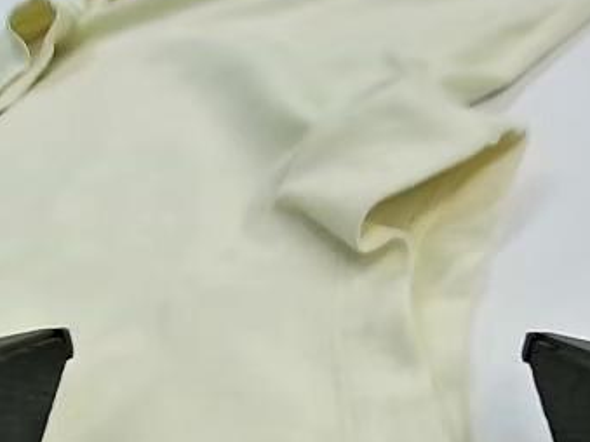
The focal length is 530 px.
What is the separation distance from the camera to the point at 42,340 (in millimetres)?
91

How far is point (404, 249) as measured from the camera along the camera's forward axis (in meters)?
0.13

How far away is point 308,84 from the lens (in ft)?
0.68

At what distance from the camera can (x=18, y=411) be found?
8.2 centimetres

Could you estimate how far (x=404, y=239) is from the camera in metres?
0.13

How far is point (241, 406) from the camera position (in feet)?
0.37

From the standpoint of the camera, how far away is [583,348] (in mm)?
80

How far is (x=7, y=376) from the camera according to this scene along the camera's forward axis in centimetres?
8.0

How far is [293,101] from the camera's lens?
0.660 ft
